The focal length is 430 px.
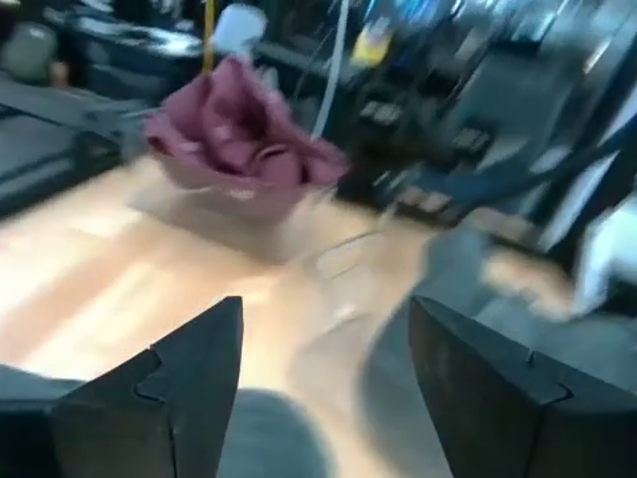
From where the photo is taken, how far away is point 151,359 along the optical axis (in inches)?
2.68

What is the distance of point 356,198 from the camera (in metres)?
0.783

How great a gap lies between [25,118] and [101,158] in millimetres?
2976

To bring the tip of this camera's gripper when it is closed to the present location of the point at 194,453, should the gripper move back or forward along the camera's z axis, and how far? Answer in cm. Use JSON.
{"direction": "back", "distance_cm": 4.2}

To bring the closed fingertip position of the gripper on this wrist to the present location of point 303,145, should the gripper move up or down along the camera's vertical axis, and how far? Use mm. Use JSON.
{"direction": "up", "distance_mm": 122}

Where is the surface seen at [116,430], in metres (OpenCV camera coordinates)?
(-0.021, 0.020, 0.042)

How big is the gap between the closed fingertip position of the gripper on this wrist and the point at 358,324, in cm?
38.5

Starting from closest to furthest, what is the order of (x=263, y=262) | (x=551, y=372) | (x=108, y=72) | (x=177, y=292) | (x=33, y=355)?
1. (x=551, y=372)
2. (x=33, y=355)
3. (x=177, y=292)
4. (x=263, y=262)
5. (x=108, y=72)

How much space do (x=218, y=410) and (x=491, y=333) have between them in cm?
5.5

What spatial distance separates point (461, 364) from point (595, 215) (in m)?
0.775

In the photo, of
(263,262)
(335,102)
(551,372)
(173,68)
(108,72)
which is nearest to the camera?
(551,372)

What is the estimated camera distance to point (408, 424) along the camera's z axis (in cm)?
32.9

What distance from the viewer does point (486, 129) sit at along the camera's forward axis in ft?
1.913

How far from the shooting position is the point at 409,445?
12.84 inches

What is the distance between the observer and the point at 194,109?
49.3 centimetres

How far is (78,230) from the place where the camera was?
18.64 inches

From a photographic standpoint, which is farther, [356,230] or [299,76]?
[299,76]

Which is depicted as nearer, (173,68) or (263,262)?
(263,262)

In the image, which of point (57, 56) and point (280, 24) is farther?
point (57, 56)

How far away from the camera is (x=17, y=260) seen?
398mm

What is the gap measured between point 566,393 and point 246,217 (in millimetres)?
480

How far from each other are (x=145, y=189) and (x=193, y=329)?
0.518 m

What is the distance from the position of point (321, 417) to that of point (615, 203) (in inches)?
24.40

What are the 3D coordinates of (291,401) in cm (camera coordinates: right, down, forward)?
(-2.3, 13.7, 35.9)

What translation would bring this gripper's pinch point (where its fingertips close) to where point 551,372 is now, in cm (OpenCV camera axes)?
(3.4, 0.1, -4.0)

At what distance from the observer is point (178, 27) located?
128.00 inches

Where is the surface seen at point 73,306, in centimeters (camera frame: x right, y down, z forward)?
(-22.1, 6.1, 37.1)
